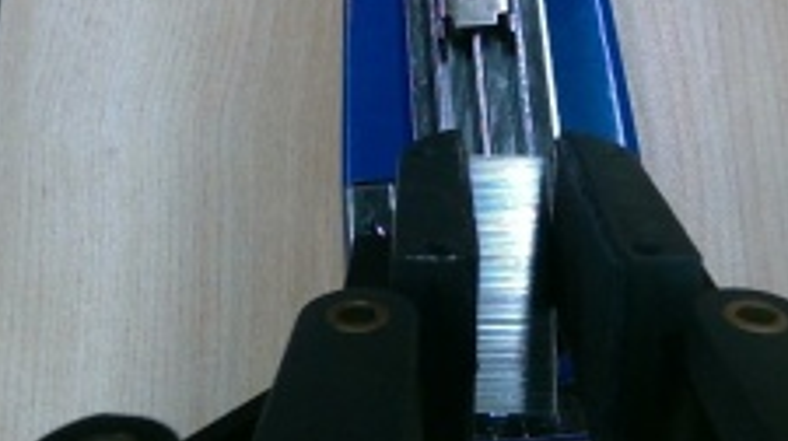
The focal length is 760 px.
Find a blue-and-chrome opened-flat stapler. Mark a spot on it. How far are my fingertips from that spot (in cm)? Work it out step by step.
Where the fingertips would meet: at (503, 190), depth ~ 11.2 cm
Blue-and-chrome opened-flat stapler: at (485, 50), depth ~ 13.0 cm
Forward = object depth - fingertip depth = 13.0 - 11.2 = 1.8 cm
Right of the fingertips ~ -0.2 cm
Down from the fingertips ~ -2.3 cm
Straight-line distance = sqrt(forward**2 + right**2 + down**2) = sqrt(1.8**2 + (-0.2)**2 + (-2.3)**2) = 2.9 cm
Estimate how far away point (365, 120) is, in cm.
14.6
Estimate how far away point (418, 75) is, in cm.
13.5
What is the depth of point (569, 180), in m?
0.092
